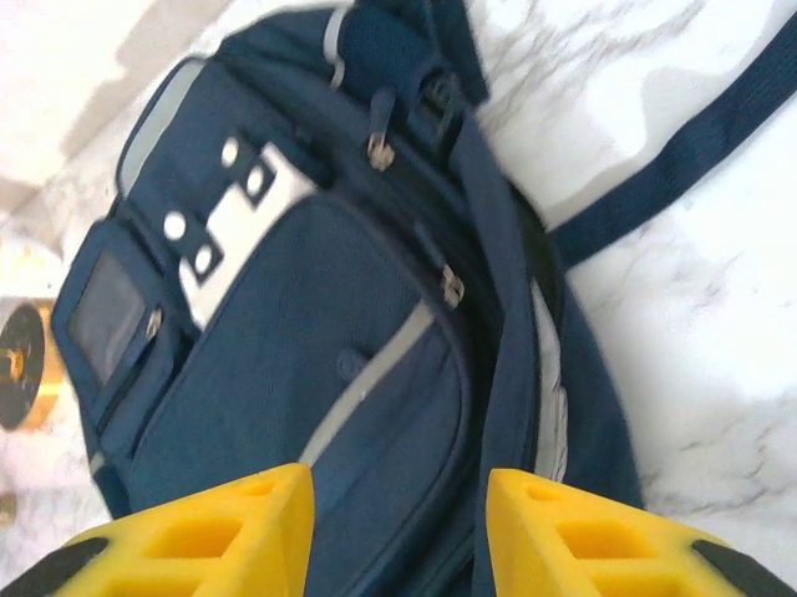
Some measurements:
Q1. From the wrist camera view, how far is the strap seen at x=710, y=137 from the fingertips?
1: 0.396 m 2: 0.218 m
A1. 2

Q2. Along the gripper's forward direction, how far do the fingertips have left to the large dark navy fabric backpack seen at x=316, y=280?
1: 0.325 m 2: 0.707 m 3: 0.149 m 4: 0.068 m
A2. 3

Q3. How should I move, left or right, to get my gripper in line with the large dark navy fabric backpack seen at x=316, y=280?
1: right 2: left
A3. 2

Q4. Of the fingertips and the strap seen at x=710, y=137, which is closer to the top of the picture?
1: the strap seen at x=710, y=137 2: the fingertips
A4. 1

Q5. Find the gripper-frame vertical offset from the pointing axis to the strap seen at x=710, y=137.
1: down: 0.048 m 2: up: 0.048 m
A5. 2

